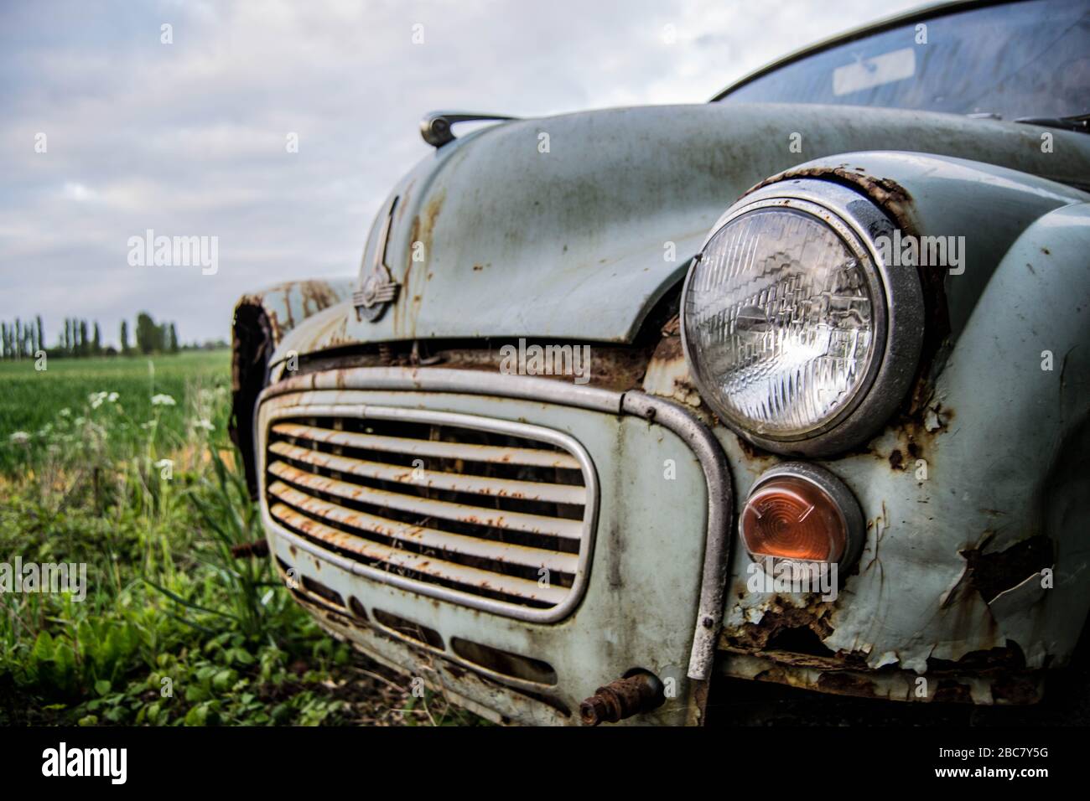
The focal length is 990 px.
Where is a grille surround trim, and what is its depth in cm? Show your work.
Position in the image: (458, 423)
Edges: (258, 442), (592, 550)
Size in pixels = √((592 - 258)² + (550 - 442)²) = 351 px
Physical size ≈ 47.2 cm
Distance from the camera = focal length · physical size / size in pixels = 990 · 47.2 / 351 = 133.1 cm
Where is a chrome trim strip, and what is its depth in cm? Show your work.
Position in the image: (451, 384)
Edges: (268, 387), (621, 394)
Size in pixels = √((621 - 268)² + (394 - 387)²) = 353 px
Physical size ≈ 49.8 cm
Distance from the camera = focal length · physical size / size in pixels = 990 · 49.8 / 353 = 139.7 cm
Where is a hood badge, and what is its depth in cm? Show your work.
Position in the image: (377, 278)
Edges: (369, 319), (395, 198)
Size in pixels = √((395 - 369)² + (319 - 198)²) = 124 px
Physical size ≈ 21.1 cm
Distance from the camera = focal length · physical size / size in pixels = 990 · 21.1 / 124 = 168.5 cm
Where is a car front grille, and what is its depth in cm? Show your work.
Position in the image: (438, 504)
Edges: (265, 462), (589, 540)
Size in pixels = √((589 - 265)² + (540 - 462)²) = 333 px
Physical size ≈ 47.3 cm
Distance from the camera = focal length · physical size / size in pixels = 990 · 47.3 / 333 = 140.6 cm
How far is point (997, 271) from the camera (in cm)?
105.9
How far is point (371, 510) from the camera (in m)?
1.542
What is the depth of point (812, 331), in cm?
107.1
